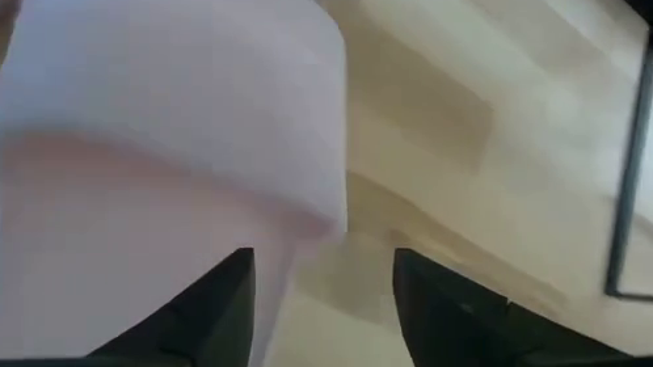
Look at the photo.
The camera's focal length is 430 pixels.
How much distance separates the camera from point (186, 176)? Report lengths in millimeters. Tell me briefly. Approximately 149 millimetres.
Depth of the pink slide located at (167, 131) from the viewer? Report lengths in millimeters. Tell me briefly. Close to 143 millimetres.
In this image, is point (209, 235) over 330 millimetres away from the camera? No
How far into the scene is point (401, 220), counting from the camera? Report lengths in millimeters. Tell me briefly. Maybe 202 millimetres.
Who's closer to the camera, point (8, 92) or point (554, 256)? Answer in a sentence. The closer one is point (8, 92).
